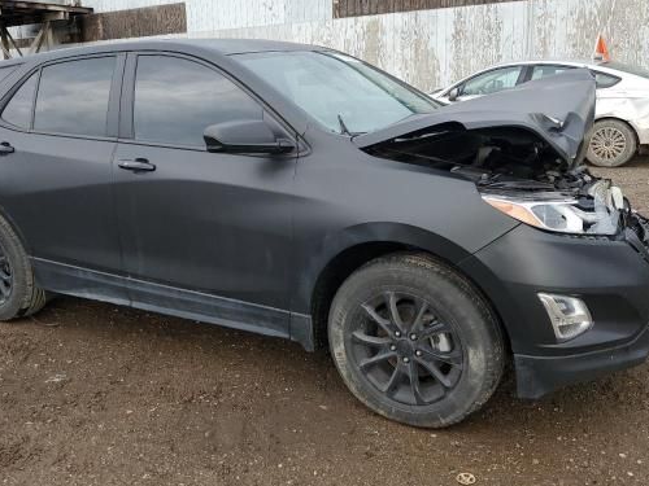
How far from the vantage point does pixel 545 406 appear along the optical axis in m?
3.08

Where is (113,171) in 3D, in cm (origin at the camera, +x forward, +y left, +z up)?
(337, 110, 37)

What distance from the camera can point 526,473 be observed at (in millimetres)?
2616

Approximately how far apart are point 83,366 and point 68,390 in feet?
0.92

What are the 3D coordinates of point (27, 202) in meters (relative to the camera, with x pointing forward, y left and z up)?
(3.74, 1.71, 0.23)

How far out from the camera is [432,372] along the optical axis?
279cm

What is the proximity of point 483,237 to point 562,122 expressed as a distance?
2.19 ft

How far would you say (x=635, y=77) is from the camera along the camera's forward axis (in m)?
8.74

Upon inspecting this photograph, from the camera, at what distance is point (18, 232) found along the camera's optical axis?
3888 millimetres

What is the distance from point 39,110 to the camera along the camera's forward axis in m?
3.81

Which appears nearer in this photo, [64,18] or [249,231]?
[249,231]

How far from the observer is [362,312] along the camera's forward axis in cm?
287

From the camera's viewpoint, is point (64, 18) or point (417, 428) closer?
point (417, 428)

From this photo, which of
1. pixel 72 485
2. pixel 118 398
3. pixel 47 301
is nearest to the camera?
pixel 72 485

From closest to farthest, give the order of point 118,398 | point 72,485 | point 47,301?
point 72,485
point 118,398
point 47,301

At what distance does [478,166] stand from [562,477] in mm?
1285

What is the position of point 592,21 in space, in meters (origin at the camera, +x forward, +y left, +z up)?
(12.60, -5.12, 4.24)

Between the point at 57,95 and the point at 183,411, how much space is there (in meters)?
1.99

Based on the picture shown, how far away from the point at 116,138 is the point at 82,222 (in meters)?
0.51

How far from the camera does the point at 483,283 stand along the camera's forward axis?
2.59 meters

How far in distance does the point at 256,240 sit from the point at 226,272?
26cm

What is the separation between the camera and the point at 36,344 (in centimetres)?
388

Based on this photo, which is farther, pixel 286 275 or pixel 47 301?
pixel 47 301
